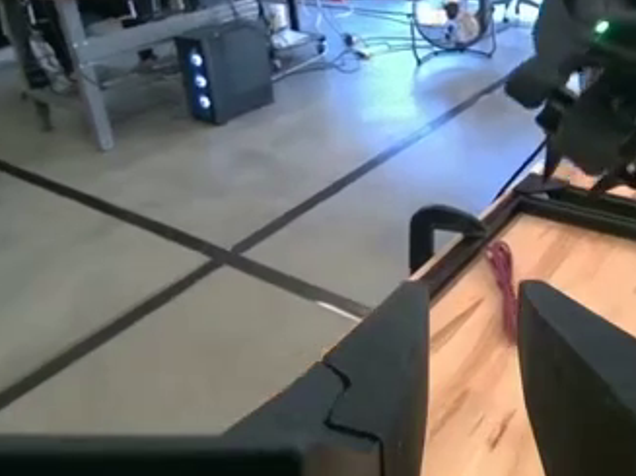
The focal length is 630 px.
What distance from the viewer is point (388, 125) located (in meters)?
3.508

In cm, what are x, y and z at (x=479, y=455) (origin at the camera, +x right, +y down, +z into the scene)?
(13.2, 17.7, 50.6)

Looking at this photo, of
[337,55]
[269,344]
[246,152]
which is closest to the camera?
[269,344]

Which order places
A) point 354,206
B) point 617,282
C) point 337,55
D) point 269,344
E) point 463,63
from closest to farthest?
point 617,282 < point 269,344 < point 354,206 < point 463,63 < point 337,55

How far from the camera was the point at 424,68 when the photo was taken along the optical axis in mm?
4280

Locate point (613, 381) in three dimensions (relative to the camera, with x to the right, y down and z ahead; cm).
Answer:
(3.2, 1.6, 6.6)

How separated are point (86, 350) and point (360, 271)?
0.928m

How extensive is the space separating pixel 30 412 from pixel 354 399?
2.087 meters

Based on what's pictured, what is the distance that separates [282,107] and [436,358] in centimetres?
347.4

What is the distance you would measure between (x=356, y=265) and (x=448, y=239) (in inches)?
61.73

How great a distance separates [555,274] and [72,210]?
107.20 inches

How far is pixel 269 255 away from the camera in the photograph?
2502 millimetres

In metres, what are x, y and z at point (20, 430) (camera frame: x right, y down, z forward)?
(-0.795, 0.520, 1.881)

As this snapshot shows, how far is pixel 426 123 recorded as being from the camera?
347.6 centimetres

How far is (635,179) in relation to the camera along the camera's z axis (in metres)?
0.503

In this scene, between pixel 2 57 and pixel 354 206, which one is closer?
pixel 354 206

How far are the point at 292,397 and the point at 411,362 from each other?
0.016 meters

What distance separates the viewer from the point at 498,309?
0.659 meters

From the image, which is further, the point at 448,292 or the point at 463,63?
the point at 463,63

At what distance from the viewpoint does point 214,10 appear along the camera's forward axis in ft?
13.110

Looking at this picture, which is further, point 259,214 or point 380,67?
point 380,67

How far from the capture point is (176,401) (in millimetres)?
1888

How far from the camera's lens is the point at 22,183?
11.087 ft
